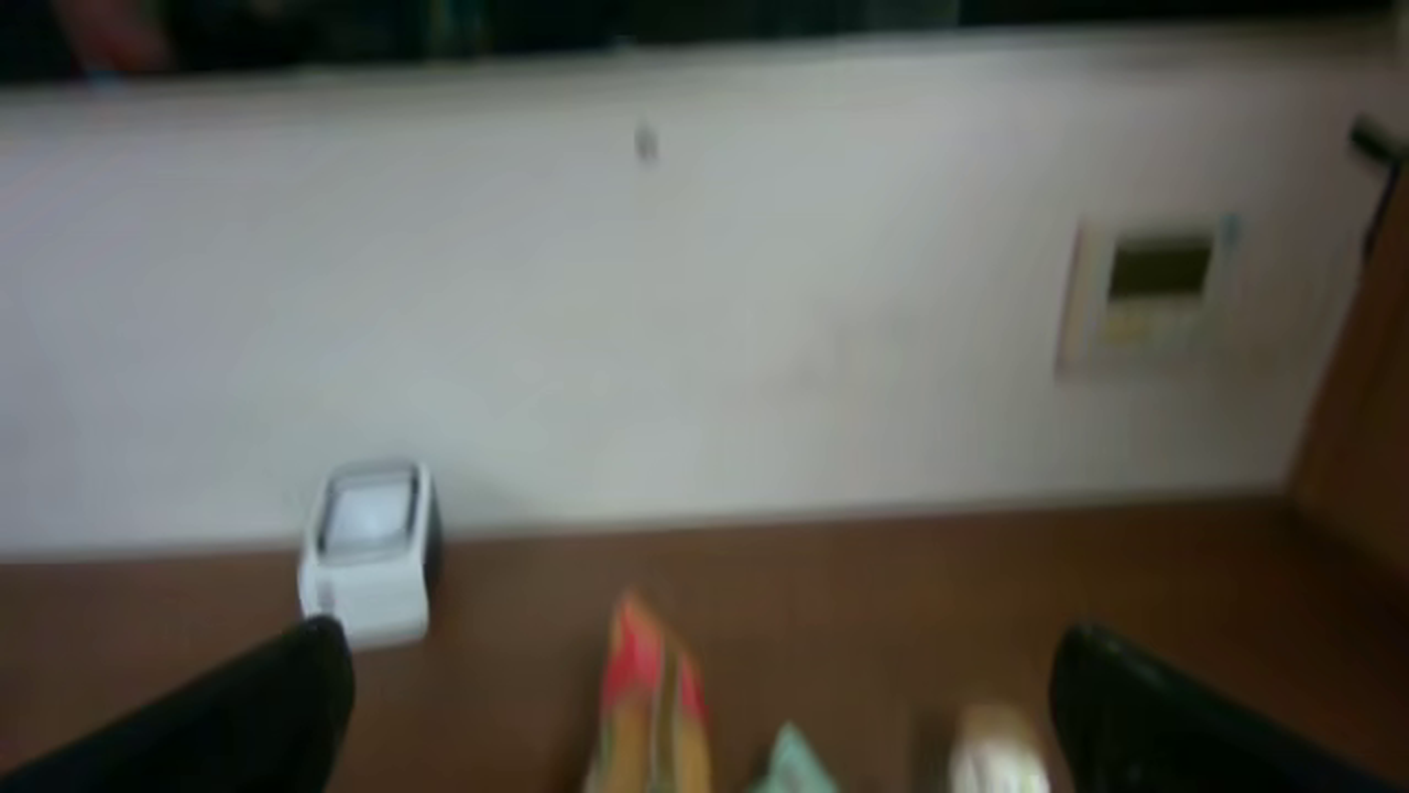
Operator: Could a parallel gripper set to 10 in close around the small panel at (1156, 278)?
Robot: yep
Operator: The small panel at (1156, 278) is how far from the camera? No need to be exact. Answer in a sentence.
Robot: The small panel at (1156, 278) is at a depth of 23 in.
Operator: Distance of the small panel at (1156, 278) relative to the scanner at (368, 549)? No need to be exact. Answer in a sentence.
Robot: A string stretched from the scanner at (368, 549) to the small panel at (1156, 278) would measure 26 in.
